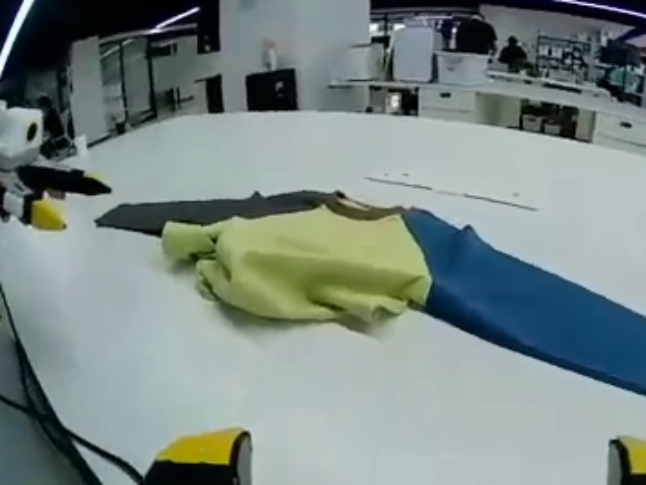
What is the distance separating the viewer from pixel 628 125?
161.8 cm

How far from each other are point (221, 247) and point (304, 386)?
164 millimetres

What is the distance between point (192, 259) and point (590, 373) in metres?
0.43

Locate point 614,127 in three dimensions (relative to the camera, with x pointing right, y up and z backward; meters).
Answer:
(1.646, 0.724, -1.682)

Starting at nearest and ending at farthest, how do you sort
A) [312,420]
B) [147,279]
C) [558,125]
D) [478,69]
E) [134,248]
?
[312,420] → [147,279] → [134,248] → [478,69] → [558,125]

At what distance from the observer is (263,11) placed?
269.2 cm

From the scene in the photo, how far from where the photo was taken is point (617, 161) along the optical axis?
701mm

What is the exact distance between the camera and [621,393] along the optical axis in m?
0.20

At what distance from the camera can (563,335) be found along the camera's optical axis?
0.839 ft

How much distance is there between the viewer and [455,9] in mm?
5304

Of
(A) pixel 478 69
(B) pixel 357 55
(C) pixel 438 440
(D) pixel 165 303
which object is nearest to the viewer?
(C) pixel 438 440

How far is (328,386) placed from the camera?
0.854 feet

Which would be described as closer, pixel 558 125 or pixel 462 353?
pixel 462 353

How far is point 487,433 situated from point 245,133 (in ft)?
3.65

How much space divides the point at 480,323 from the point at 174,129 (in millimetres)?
1522

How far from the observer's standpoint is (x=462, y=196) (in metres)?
0.55

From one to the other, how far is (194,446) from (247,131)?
1171mm

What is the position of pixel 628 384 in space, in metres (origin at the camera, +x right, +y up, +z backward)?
(0.218, -0.106, -0.198)

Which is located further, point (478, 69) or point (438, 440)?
point (478, 69)

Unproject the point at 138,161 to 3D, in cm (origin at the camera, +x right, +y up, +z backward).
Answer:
(-55.8, 23.5, -102.2)

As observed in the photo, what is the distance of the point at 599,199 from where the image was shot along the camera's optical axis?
50.5 centimetres

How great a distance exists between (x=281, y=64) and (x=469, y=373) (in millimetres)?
2990

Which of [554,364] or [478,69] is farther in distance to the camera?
[478,69]
